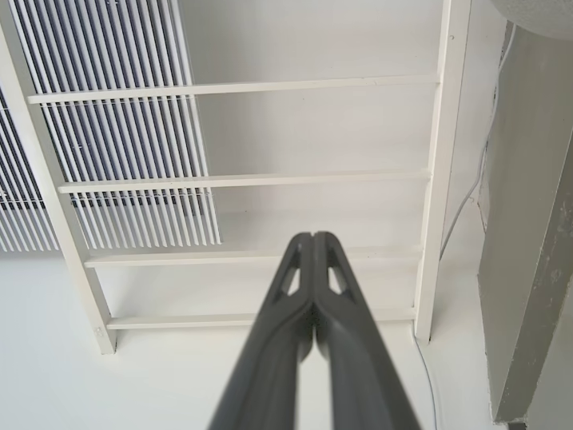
What depth does the camera see point (16, 338) at? Reply in plain English.
Around 42.4 inches.
How much more depth does point (245, 216) have than point (168, 135)? Reply in plain English.
Point (245, 216) is 11.7 inches farther back.
Which sits in front relative to the camera, point (545, 163) or point (33, 79)? Reply in plain English.
Point (545, 163) is in front.
Find the depth of point (447, 244). Reply in plain English.
Roughly 40.8 inches.
